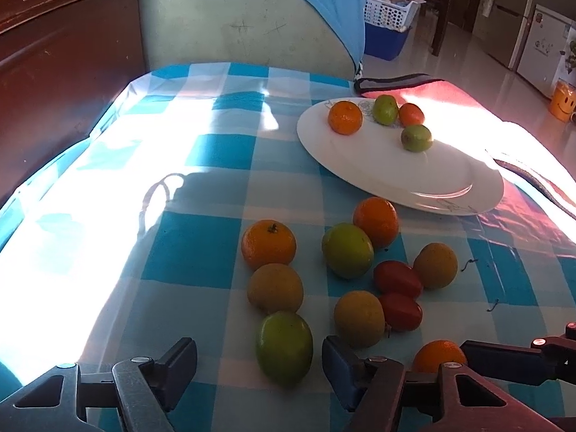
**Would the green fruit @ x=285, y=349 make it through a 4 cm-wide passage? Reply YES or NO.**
YES

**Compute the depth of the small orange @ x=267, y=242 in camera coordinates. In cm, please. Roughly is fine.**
19 cm

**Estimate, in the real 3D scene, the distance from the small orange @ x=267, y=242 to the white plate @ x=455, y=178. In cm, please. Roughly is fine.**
20 cm

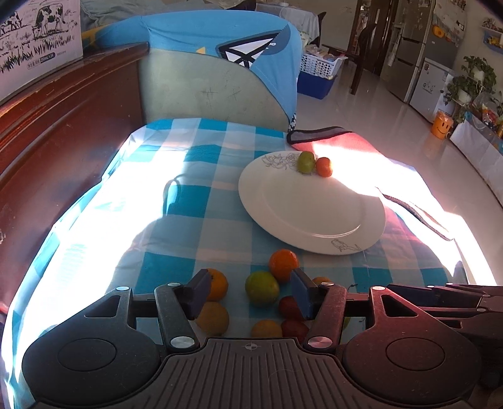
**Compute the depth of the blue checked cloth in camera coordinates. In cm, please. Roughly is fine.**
27 cm

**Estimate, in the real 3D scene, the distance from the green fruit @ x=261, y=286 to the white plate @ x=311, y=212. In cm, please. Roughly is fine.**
13 cm

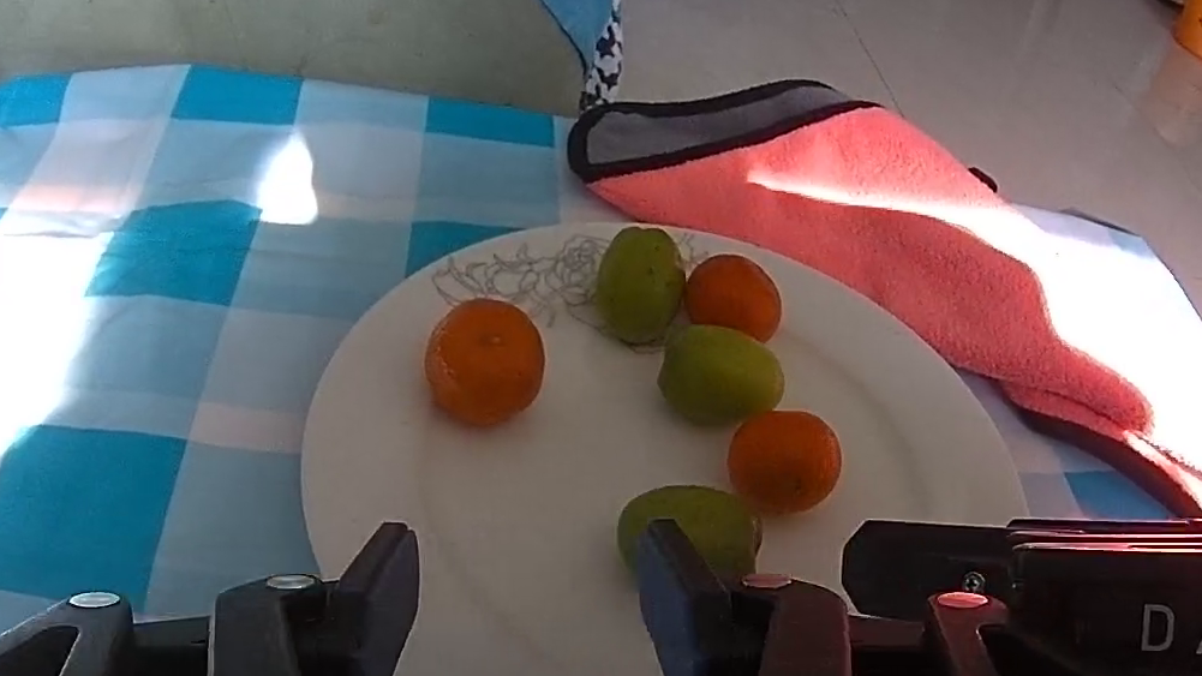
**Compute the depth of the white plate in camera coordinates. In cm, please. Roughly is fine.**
19 cm

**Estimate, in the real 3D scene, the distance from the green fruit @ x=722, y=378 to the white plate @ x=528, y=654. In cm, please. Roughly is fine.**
10 cm

